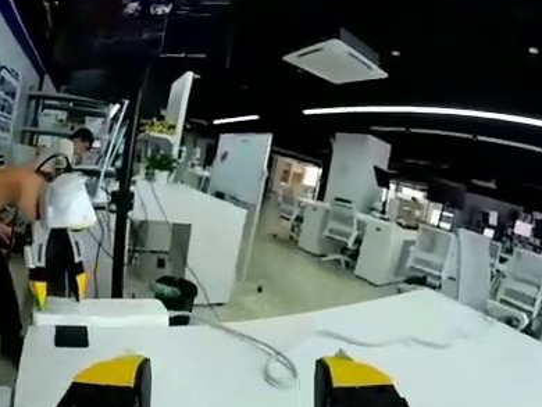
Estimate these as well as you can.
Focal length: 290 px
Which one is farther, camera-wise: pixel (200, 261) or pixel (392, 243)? pixel (392, 243)
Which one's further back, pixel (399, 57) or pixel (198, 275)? pixel (399, 57)
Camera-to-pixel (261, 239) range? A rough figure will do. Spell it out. four hundred sixty-two centimetres
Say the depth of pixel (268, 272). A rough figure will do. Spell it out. three hundred thirteen centimetres
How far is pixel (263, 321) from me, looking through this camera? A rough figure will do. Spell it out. fifty-one centimetres
